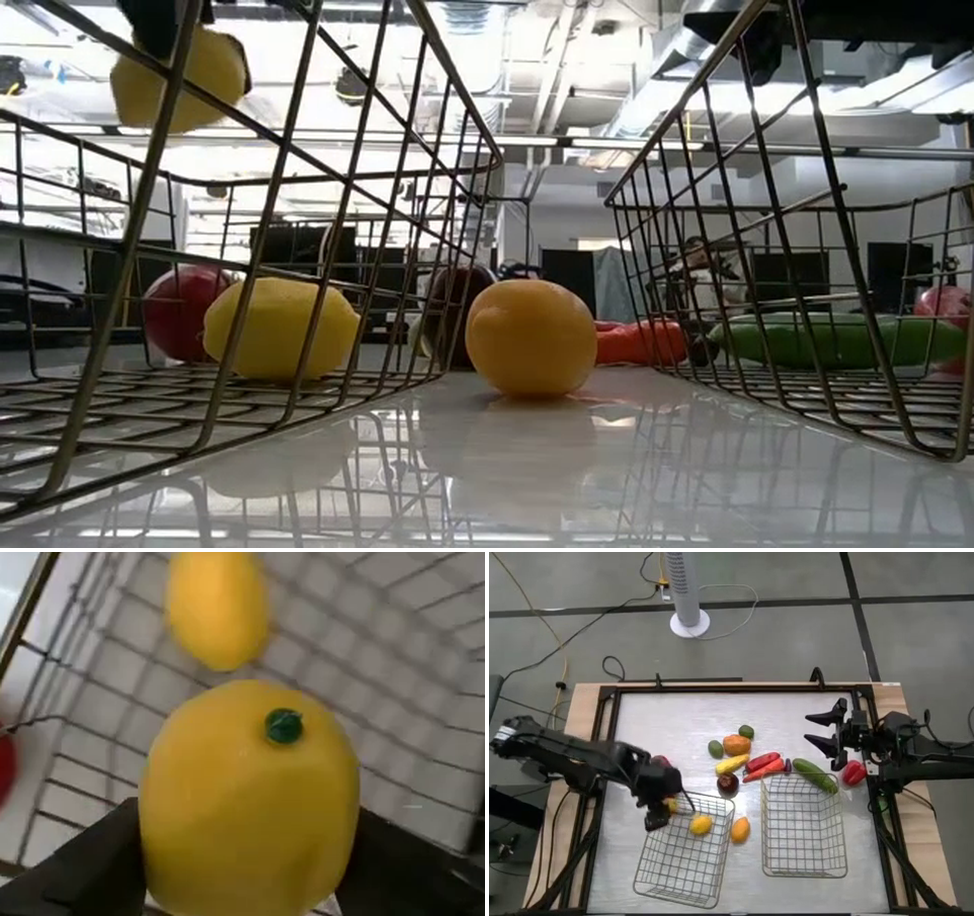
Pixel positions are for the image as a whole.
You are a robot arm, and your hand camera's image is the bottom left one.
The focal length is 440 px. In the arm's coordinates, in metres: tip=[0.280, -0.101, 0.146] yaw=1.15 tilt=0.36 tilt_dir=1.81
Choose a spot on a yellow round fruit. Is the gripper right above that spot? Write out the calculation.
Yellow round fruit: at (247, 807)
Going straight down, the gripper lands at: (237, 820)
Error right in the image ≈ -0.010 m (as if seen from straight overhead; perspective puts the point's pixel right of the landing spot)
Error up in the image ≈ 0.013 m
Image right, in the arm's axes = (cos(yaw), sin(yaw)) = (cos(1.15), sin(1.15)) = (0.408, 0.913)
Image up, in the arm's axes = (-sin(yaw), cos(yaw)) = (-0.913, 0.408)
Move = error right · image right + error up · image up = -0.010 · (0.408, 0.913) + 0.013 · (-0.913, 0.408) = (-0.016, -0.004) m
Goal = tip + move = (0.280, -0.101) + (-0.016, -0.004) = (0.264, -0.105) m
Distance to move = √((-0.016)² + (-0.004)²) = 0.016 m
Lined up (within 0.02 m)? 0.016 < 0.02, so yes
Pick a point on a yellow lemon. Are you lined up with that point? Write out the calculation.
Yellow lemon: at (218, 598)
Going straight down, the gripper lands at: (237, 820)
Error right in the image ≈ 0.027 m (as if seen from straight overhead; perspective puts the point's pixel left of the landing spot)
Error up in the image ≈ 0.072 m
Image right, in the arm's axes = (cos(yaw), sin(yaw)) = (cos(1.15), sin(1.15)) = (0.408, 0.913)
Image up, in the arm's axes = (-sin(yaw), cos(yaw)) = (-0.913, 0.408)
Move = error right · image right + error up · image up = 0.027 · (0.408, 0.913) + 0.072 · (-0.913, 0.408) = (-0.055, 0.054) m
Goal = tip + move = (0.280, -0.101) + (-0.055, 0.054) = (0.225, -0.047) m
Distance to move = √((-0.055)² + 0.054²) = 0.077 m
Lined up (within 0.02 m)? 0.077 ≥ 0.02, so no
